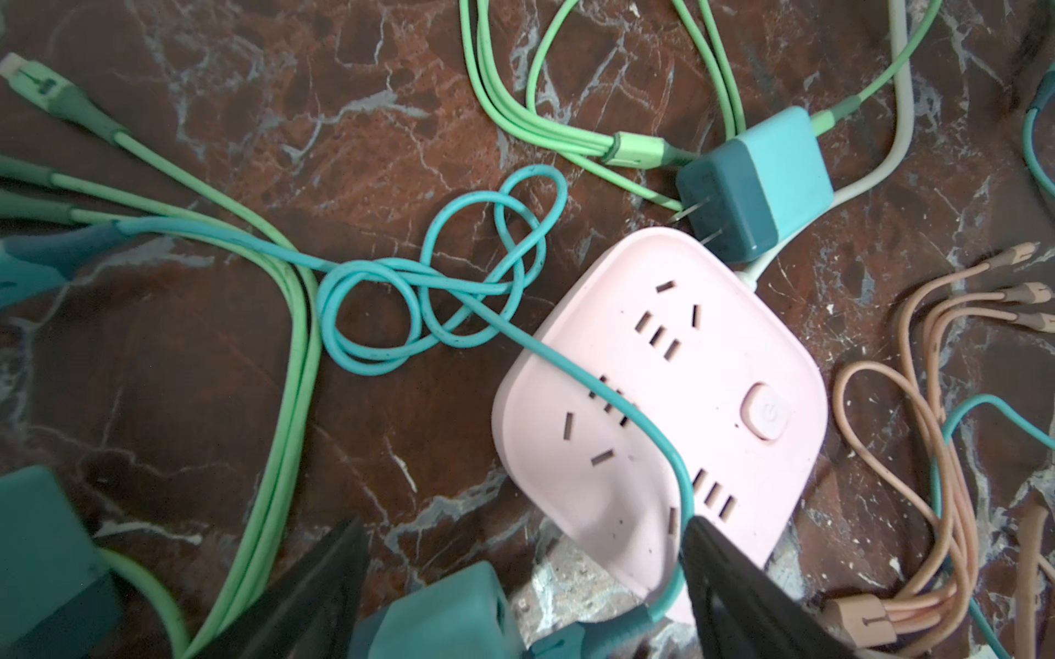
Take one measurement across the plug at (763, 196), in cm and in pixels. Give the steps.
True size ≈ 4.0 cm
Edge pixels: (731, 139), (787, 237)
Apparent size = √((787 − 731)² + (237 − 139)²) = 113 px
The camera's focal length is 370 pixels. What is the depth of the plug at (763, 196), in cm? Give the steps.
Depth = focal length × true size / apparent size = 370 × 4.0 / 113 = 13.1 cm
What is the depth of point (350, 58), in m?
0.140
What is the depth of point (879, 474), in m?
0.160
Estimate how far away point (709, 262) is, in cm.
12.7
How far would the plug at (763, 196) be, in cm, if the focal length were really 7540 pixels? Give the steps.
Depth = focal length × true size / apparent size = 7540 × 4.0 / 113 = 266.9 cm
